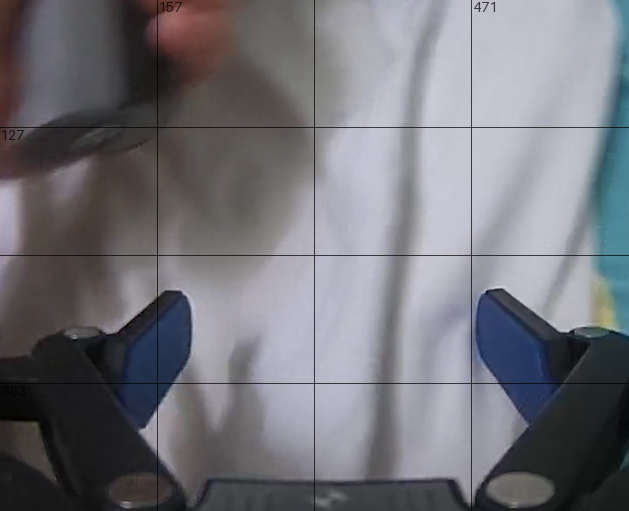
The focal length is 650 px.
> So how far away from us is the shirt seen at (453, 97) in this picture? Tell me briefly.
Looks like 20.6 centimetres.
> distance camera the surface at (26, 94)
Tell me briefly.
Close to 15.0 centimetres.
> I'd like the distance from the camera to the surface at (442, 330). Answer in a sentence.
I'd say 16.9 centimetres.
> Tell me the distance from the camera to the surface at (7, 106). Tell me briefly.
About 15.1 centimetres.
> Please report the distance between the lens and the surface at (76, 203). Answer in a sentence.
That's 22.8 centimetres.
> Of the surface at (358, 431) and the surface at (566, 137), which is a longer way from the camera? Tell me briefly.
The surface at (566, 137), by depth.
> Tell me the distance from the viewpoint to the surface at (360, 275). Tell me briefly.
Roughly 18.1 centimetres.
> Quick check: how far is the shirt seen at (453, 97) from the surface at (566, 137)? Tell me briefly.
4.0 centimetres or so.
